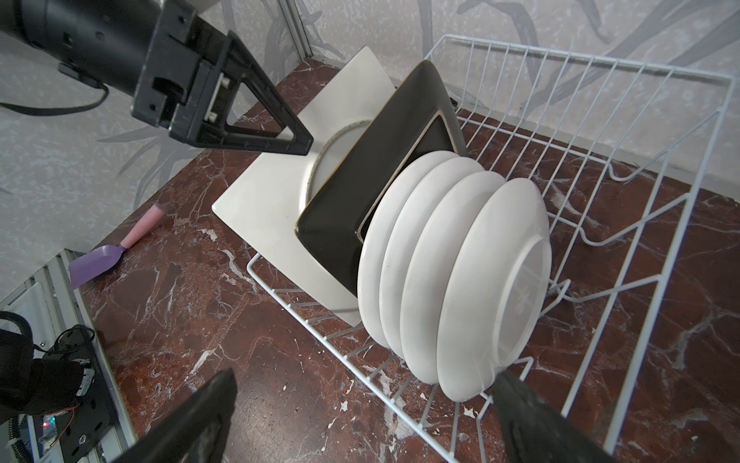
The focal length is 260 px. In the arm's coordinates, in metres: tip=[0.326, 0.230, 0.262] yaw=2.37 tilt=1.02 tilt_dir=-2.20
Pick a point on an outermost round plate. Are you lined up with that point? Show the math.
Outermost round plate: at (492, 288)
Going straight down, the gripper lands at: (406, 395)
Gap right in the image ~ 0.079 m
Gap up in the image ~ 0.060 m
Image right, in the arm's axes = (cos(yaw), sin(yaw)) = (cos(2.37), sin(2.37)) = (-0.717, 0.697)
Image up, in the arm's axes = (-sin(yaw), cos(yaw)) = (-0.697, -0.717)
Move = gap right * image right + gap up * image up = 0.079 * (-0.717, 0.697) + 0.060 * (-0.697, -0.717) = (-0.098, 0.012) m
Target = tip + move = (0.326, 0.230) + (-0.098, 0.012) = (0.228, 0.242) m
Distance to move = sqrt((-0.098)**2 + 0.012**2) = 0.099 m
Lined up (within 0.02 m)? 0.099 >= 0.02, so no
